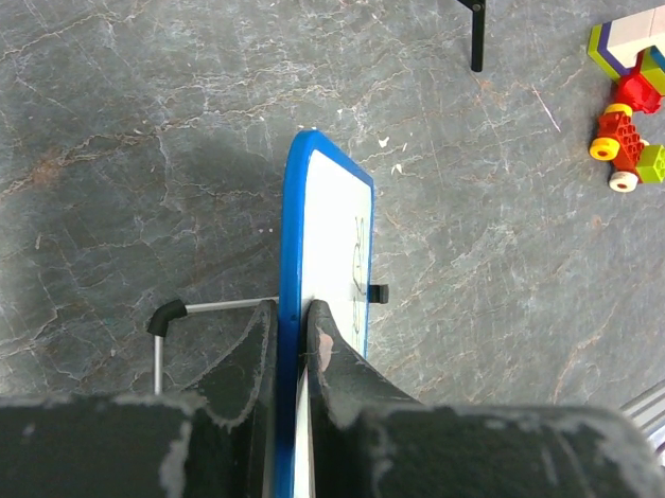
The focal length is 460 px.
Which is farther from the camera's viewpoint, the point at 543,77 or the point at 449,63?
the point at 543,77

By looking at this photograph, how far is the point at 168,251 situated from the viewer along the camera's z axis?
0.262 m

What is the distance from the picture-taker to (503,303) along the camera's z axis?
18.38 inches

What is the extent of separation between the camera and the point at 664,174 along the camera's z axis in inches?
21.68

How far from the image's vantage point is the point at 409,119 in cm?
36.9

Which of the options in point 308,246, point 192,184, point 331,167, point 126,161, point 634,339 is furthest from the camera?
point 634,339

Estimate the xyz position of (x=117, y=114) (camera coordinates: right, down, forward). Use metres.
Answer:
(-0.116, -0.072, 0.239)

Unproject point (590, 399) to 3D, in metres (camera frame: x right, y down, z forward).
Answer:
(0.324, 0.191, 0.599)

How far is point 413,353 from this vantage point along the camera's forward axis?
395 millimetres

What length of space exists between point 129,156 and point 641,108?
0.573 m

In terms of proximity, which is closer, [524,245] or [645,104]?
[524,245]

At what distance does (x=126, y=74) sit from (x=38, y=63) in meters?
0.042

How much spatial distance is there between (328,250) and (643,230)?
2.150ft

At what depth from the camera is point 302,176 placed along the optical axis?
122 millimetres

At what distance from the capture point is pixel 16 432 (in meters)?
0.032

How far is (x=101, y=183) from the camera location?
237mm

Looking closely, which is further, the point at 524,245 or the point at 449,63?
the point at 524,245

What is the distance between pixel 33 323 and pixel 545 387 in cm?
51.3

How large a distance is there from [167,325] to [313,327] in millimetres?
176

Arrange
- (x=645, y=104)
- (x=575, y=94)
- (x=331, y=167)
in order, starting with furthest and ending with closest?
1. (x=645, y=104)
2. (x=575, y=94)
3. (x=331, y=167)

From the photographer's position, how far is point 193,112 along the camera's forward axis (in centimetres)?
26.4

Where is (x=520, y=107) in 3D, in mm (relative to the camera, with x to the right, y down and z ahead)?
(180, -137, 457)

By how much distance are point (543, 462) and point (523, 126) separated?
0.482 m
